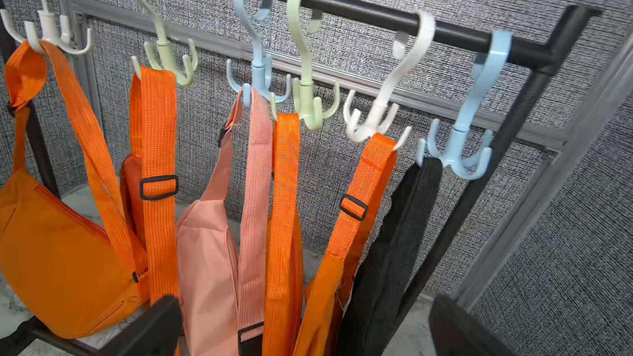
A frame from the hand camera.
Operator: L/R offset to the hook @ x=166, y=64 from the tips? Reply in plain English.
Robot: I'd say 17.5 cm to the left.
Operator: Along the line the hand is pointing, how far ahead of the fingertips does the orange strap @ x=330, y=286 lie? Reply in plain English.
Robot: Approximately 14.7 cm.
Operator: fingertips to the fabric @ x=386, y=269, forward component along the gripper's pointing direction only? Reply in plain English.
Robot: 14.2 cm ahead.
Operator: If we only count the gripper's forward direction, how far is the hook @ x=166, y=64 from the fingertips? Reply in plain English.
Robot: The hook @ x=166, y=64 is 26.9 cm ahead.
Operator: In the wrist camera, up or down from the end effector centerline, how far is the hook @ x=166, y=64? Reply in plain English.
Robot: You need 5.1 cm up.
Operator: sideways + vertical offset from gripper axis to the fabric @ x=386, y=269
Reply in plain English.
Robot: The in-plane displacement from the gripper axis to the fabric @ x=386, y=269 amounts to 8.4 cm to the right and 12.9 cm down.
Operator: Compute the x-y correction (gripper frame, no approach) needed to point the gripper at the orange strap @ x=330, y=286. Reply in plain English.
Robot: It's 2.4 cm to the right and 16.1 cm down.
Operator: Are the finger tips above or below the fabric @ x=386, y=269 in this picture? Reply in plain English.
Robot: The finger tips appear below the fabric @ x=386, y=269 in the picture.
